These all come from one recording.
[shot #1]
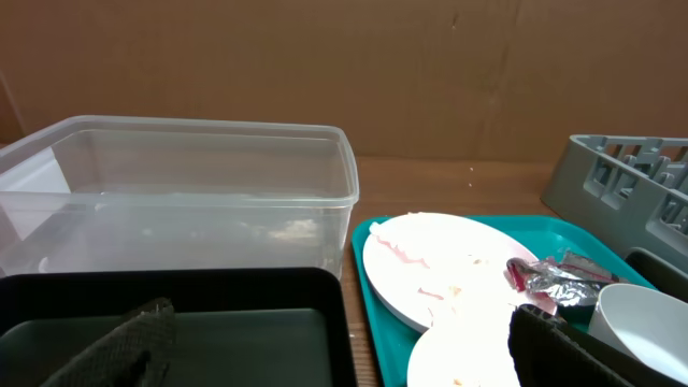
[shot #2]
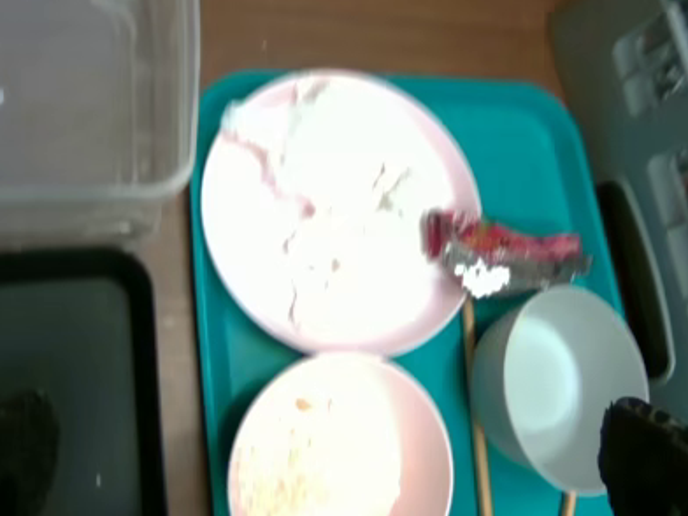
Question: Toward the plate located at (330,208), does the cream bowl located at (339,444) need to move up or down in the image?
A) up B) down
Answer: A

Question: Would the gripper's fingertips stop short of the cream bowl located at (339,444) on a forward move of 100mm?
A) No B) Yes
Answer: B

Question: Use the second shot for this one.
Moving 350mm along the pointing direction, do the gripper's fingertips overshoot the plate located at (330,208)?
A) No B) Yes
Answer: B

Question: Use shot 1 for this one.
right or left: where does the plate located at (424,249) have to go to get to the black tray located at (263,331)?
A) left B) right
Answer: A

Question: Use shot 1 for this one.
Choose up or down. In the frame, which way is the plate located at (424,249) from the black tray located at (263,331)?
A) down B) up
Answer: B

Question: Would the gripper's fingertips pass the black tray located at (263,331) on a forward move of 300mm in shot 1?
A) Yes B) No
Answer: A

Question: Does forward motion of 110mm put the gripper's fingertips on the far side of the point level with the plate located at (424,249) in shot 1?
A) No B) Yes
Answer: A

